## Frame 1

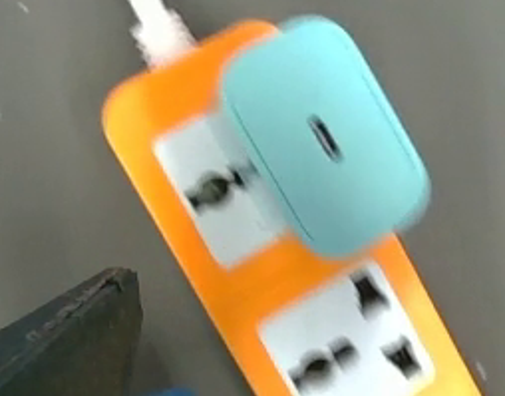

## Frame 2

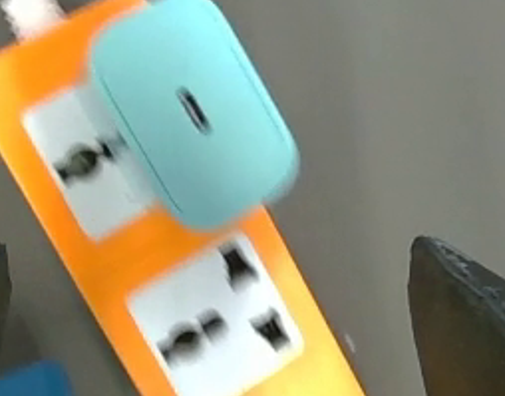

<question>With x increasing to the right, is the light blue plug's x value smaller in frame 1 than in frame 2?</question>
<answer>no</answer>
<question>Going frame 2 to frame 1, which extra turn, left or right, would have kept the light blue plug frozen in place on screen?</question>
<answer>right</answer>
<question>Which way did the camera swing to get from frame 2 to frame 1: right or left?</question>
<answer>left</answer>
